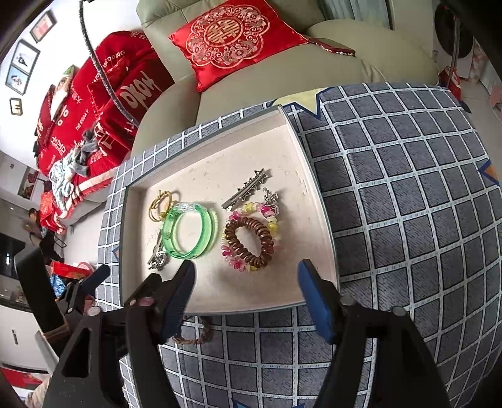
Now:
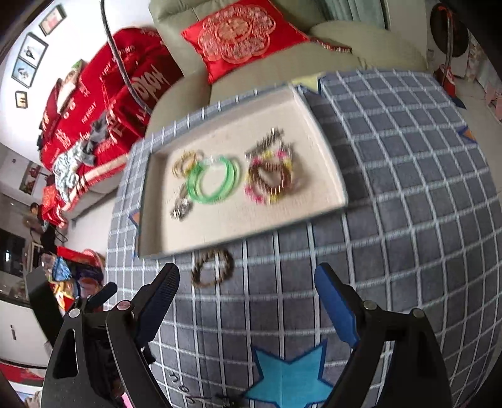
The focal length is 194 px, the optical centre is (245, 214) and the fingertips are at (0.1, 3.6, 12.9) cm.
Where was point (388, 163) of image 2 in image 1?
[398, 221]
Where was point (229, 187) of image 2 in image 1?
[205, 245]
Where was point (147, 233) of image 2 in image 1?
[127, 280]
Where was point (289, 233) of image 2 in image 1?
[270, 313]
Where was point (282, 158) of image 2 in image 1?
[266, 215]
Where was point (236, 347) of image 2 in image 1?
[219, 399]
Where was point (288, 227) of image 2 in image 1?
[270, 311]
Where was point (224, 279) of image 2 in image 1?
[203, 341]
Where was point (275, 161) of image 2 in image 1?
[257, 219]
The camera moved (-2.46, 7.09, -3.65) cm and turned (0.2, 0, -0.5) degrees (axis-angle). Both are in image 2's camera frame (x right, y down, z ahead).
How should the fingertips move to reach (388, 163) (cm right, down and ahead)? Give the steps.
In image 1: (398, 221)
Lens distortion: too large to triangulate
Depth ≈ 17.9 cm
Right of the camera ≈ 17.1 cm
Down from the camera ≈ -6.1 cm
From the fingertips = (right, down, depth) − fingertips = (17.1, -6.1, 17.9) − (0.1, 3.6, 12.9) = (17.0, -9.7, 5.0) cm
If I closed now, would that point be between the fingertips? no
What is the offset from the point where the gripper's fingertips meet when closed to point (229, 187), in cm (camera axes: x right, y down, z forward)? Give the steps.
In image 1: (205, 245)
Lens distortion: small
Corrected for the turn = (205, 245) rotated by (-0.2, 0, 0.5) degrees = (205, 245)
Disparity in y = 245 − 187 = 58 px
Pixels from centre = 245 − 214 = 31 px
Depth = (focal length × move down − pixels from centre × move ahead) ÷ disparity = (194 × 7.09 − 31 × (-3.65)) ÷ 58 = (1375.46 − (-113.15)) ÷ 58 = 1488.61 ÷ 58 = 25.7 cm
Right of the camera = (x − centre x) × depth ÷ focal length = (229 − 245) × 25.7 ÷ 194 = -2.1 cm
Down from the camera = (y − centre y) × depth ÷ focal length = (187 − 214) × 25.7 ÷ 194 = -3.6 cm
From the fingertips = (right, down, depth) − fingertips = (-2.1, -3.6, 25.7) − (0.1, 3.6, 12.9) = (-2.2, -7.2, 12.8) cm
If I closed now, would that point be between the fingertips? no
